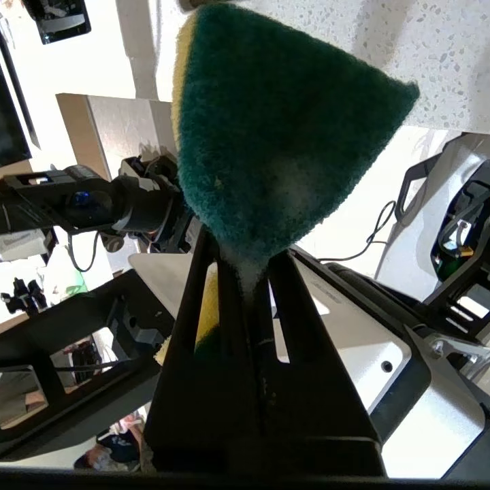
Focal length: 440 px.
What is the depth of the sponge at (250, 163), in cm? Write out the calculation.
Physical size ≈ 4.7 cm
Opposite edges: (215, 237), (311, 38)
Size in the image = sqrt((311 - 215)^2 + (237 - 38)^2) = 221 px
Distance from the camera = focal length * physical size / size in the image = 440 * 4.7 / 221 = 9.4 cm
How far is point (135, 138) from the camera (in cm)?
296.1
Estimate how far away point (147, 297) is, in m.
0.34
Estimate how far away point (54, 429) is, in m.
0.27
